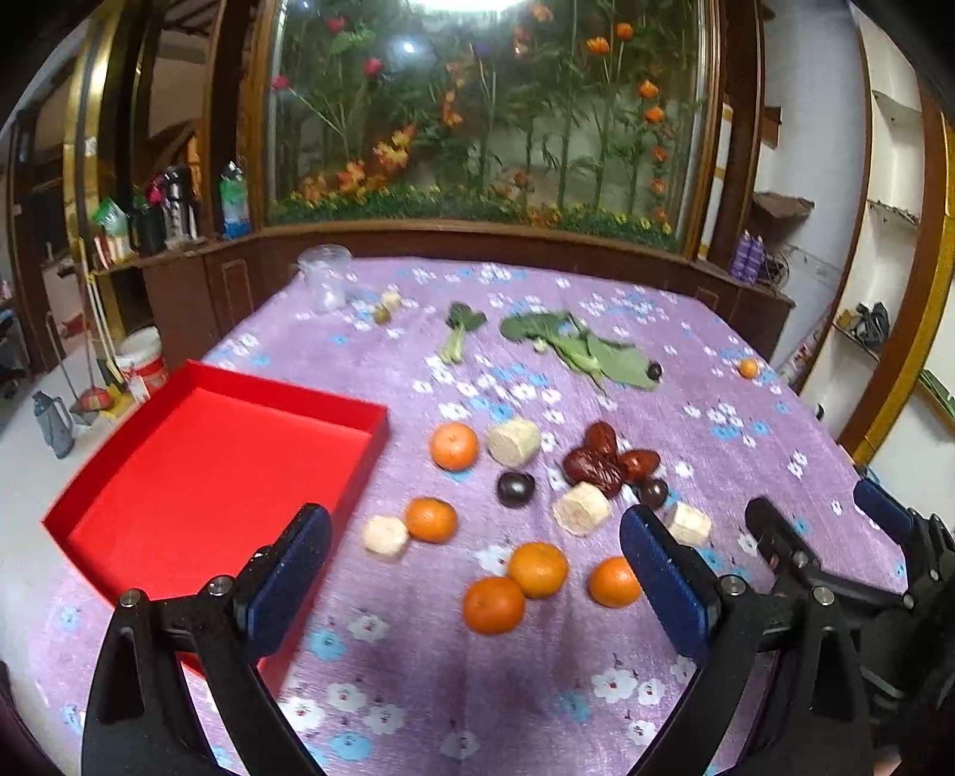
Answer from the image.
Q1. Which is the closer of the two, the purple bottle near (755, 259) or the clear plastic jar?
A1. clear plastic jar

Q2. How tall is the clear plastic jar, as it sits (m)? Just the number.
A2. 0.084

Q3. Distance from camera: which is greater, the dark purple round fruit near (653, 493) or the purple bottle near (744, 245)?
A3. purple bottle

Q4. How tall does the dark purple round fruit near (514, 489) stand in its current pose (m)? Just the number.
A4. 0.020

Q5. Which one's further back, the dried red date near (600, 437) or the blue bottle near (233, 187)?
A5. blue bottle

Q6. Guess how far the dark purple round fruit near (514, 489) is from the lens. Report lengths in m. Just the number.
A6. 0.247

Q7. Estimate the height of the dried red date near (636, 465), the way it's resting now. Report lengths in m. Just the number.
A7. 0.024

